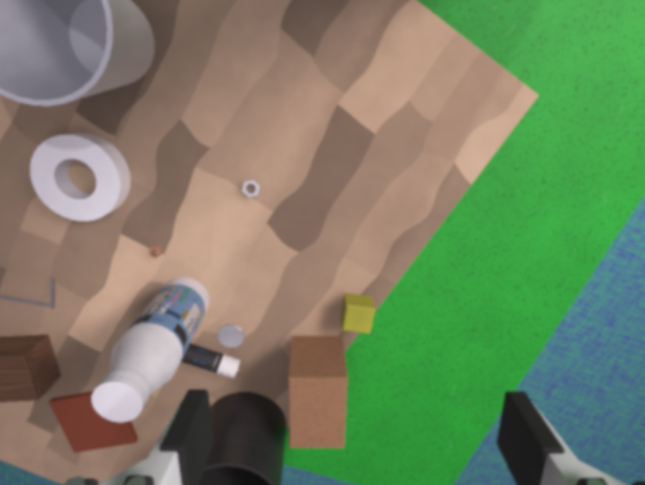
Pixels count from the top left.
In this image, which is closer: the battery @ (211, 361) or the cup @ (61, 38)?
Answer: the cup
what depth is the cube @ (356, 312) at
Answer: about 354 millimeters
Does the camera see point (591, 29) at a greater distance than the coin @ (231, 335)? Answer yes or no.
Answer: no
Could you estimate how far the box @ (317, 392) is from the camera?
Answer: about 336 millimeters
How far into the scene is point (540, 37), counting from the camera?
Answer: about 306 millimeters
